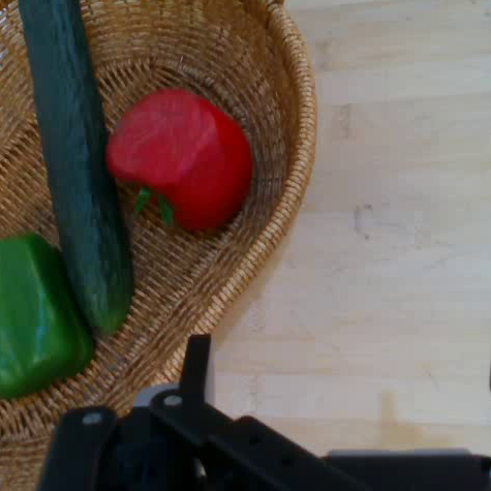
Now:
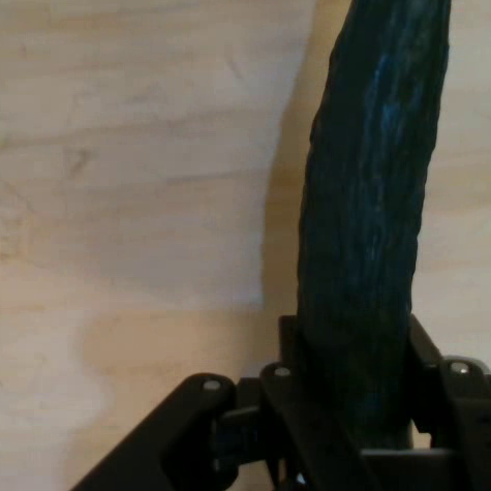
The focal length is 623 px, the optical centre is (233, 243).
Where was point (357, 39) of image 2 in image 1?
out of view
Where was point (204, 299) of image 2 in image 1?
out of view
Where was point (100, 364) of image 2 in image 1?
out of view
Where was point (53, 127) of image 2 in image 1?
out of view
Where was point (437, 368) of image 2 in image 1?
on the gripper
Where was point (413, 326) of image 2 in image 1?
out of view
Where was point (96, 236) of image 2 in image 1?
out of view
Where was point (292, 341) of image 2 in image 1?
out of view
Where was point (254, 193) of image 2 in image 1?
out of view
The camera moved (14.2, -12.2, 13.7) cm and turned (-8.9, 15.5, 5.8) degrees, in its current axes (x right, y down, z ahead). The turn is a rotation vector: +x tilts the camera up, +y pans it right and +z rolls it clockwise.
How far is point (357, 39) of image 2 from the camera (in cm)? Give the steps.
In image 1: out of view, so can't triangulate
Depth by eye ≈ 14.9 cm
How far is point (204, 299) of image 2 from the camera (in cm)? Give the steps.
In image 1: out of view, so can't triangulate
Depth by eye ≈ 24.7 cm
